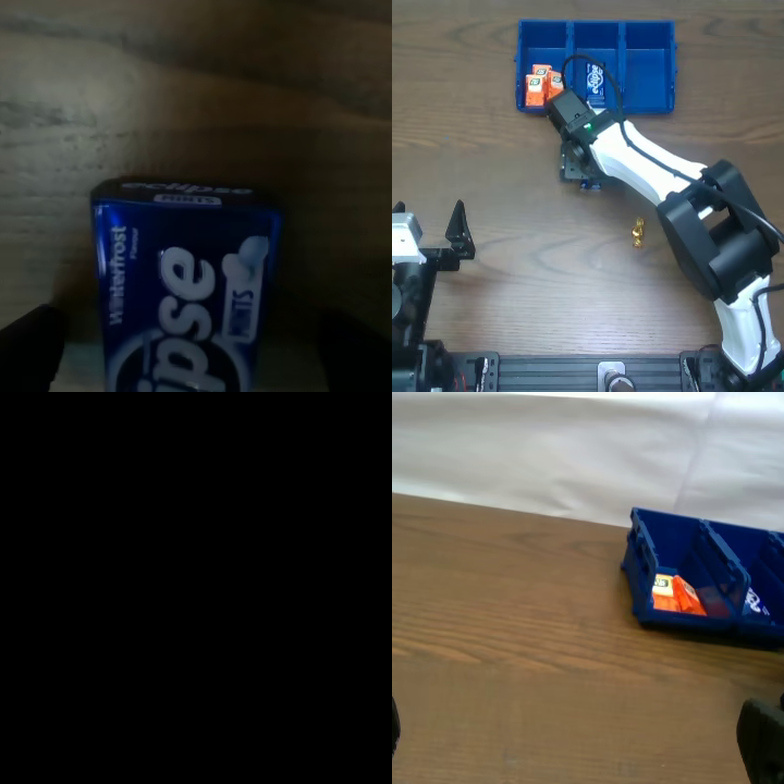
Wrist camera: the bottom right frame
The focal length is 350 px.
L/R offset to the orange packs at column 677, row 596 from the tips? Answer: right 11.3 centimeters
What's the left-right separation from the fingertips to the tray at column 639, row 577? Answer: right 7.0 centimeters
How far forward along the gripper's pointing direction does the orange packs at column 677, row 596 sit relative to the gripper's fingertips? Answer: approximately 29.0 centimeters
